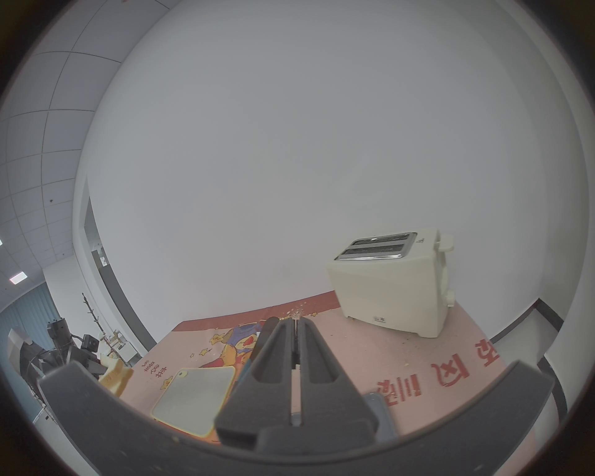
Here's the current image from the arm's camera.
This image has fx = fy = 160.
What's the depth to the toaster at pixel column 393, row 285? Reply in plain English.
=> Measured from the camera, the toaster at pixel column 393, row 285 is 23.1cm away.
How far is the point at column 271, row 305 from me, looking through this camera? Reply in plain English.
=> The distance from the camera to the point at column 271, row 305 is 57.7cm.
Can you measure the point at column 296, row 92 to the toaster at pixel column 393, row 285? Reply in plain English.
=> The estimated distance from the toaster at pixel column 393, row 285 to the point at column 296, row 92 is 53.8cm.
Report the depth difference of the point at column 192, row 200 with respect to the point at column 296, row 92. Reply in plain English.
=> The depth of the point at column 192, row 200 exceeds that of the point at column 296, row 92 by 17.4cm.
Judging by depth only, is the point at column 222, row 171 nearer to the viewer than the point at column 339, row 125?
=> nope
